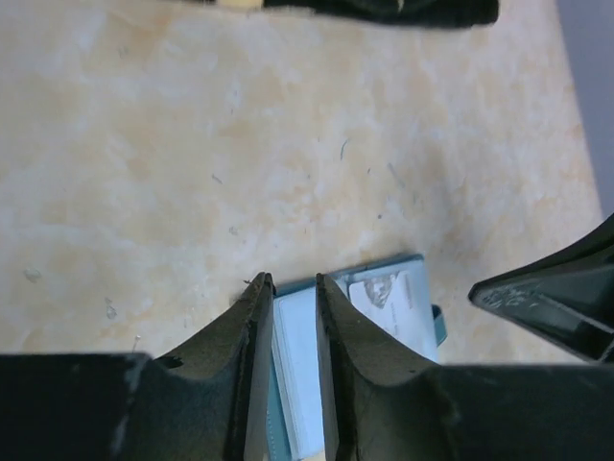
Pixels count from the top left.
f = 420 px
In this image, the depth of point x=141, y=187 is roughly 215 millimeters.
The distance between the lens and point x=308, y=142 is 282 millimeters.
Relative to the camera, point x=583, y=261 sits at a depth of 253 millimeters.
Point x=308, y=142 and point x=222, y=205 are 79 millimeters apart.
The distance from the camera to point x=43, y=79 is 192 millimeters.
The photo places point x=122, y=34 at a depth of 215 millimeters.
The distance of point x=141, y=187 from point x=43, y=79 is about 67 millimeters.
